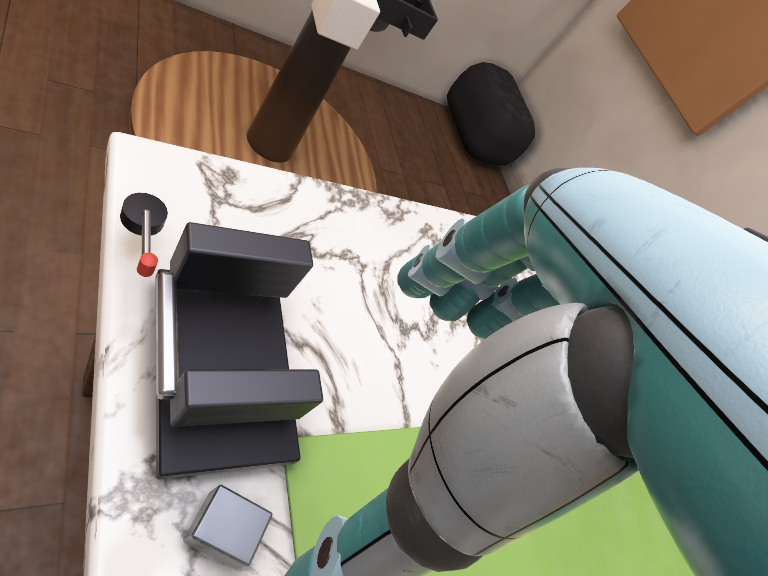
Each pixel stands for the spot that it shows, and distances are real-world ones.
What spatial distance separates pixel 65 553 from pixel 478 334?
1.12 metres

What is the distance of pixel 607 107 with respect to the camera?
7.405 feet

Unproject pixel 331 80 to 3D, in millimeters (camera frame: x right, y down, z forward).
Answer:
(-162, -641, 1544)

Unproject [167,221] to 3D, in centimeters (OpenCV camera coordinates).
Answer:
(-26.6, -8.2, 61.3)

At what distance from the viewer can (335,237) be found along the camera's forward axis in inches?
29.70

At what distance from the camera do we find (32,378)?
3.599 feet

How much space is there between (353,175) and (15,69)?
3.584ft

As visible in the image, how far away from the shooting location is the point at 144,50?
5.754 ft

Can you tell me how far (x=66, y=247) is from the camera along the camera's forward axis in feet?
4.18

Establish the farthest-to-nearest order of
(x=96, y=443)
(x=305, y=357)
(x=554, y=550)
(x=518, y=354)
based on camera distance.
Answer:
(x=554, y=550), (x=305, y=357), (x=96, y=443), (x=518, y=354)

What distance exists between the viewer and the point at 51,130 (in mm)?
1413

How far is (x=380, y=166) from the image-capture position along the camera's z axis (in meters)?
2.16

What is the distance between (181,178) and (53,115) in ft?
3.61

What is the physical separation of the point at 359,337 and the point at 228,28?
6.210ft

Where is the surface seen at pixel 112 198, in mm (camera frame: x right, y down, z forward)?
(-320, -106, 590)

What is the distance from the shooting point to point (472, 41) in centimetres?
242.8

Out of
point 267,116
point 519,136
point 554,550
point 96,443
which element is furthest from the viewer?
point 519,136

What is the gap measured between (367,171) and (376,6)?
1.00 m

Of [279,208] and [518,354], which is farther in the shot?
[279,208]

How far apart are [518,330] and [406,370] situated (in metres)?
0.62

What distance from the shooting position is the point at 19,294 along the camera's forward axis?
1164 mm

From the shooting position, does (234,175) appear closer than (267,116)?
Yes
